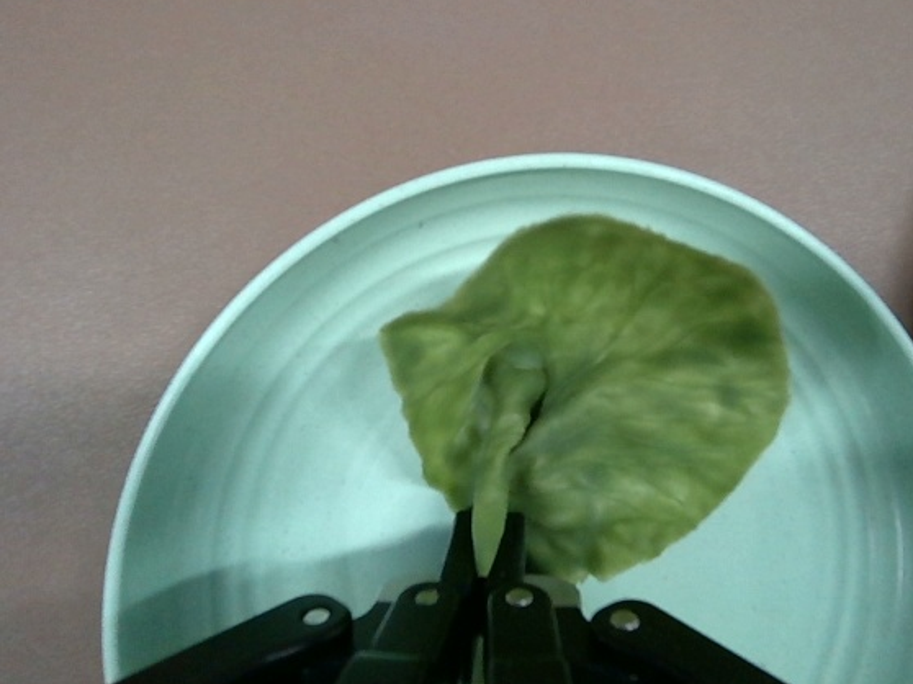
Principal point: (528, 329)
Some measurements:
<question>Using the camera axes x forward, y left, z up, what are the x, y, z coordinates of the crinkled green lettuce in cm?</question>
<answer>(15.6, -1.6, -1.4)</answer>
